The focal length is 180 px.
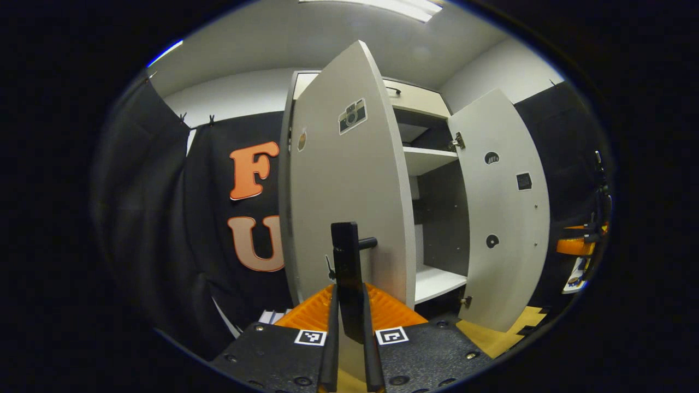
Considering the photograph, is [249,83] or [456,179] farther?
[249,83]

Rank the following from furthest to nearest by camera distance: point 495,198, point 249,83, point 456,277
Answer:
point 249,83
point 456,277
point 495,198

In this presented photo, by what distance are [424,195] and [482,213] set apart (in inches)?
4.72

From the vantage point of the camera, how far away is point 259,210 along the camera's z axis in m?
0.28

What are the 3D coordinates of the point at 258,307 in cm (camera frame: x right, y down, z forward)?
(-19.1, 26.2, 26.5)

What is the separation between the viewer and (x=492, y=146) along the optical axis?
0.412 ft

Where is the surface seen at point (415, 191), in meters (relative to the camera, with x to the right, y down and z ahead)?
(0.111, -0.013, 0.275)

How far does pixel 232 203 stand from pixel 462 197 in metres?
0.37

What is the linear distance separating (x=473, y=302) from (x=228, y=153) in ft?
1.58

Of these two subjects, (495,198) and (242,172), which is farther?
(242,172)

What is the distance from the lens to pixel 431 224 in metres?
0.25

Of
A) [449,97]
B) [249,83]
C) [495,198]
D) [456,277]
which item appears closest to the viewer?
[495,198]

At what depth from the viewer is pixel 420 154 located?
170 mm

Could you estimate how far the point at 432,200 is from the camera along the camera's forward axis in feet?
0.81

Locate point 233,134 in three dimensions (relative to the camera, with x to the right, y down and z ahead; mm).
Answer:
(-232, -148, 276)

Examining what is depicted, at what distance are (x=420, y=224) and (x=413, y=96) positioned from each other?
0.733ft

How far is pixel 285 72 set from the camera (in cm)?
25.5

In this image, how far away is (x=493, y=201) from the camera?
0.436 ft

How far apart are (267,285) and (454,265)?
32.3 centimetres

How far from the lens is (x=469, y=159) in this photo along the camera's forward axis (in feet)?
0.53

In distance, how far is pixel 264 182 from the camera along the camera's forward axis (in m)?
0.28

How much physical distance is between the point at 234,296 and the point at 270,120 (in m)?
0.41
